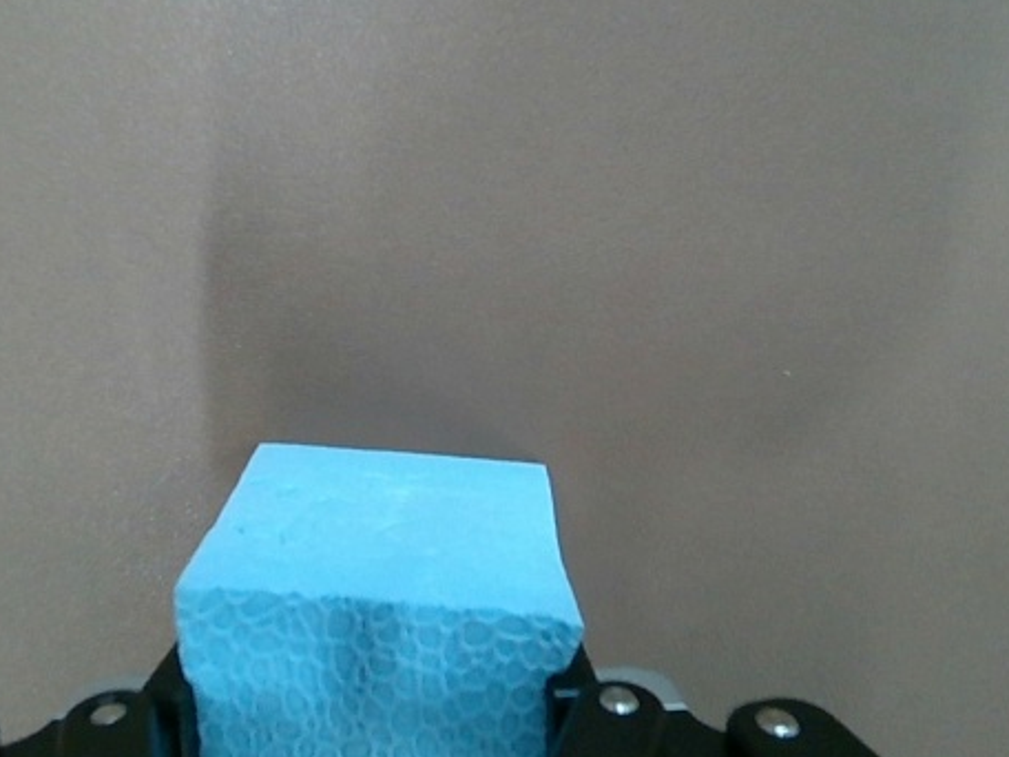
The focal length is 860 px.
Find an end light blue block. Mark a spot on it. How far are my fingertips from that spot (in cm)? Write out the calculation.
Where the fingertips would meet: at (384, 623), depth ≈ 16.4 cm
End light blue block: at (379, 612), depth ≈ 11.8 cm
Forward = object depth - fingertip depth = 11.8 - 16.4 = -4.6 cm
Right of the fingertips ≈ 0.2 cm
Down from the fingertips ≈ -1.8 cm
Straight-line distance = sqrt(forward^2 + right^2 + down^2) = sqrt((-4.6)^2 + 0.2^2 + (-1.8)^2) = 4.9 cm
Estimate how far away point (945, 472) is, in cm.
18.0
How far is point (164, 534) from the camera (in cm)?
18.0
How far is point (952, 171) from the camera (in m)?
0.168
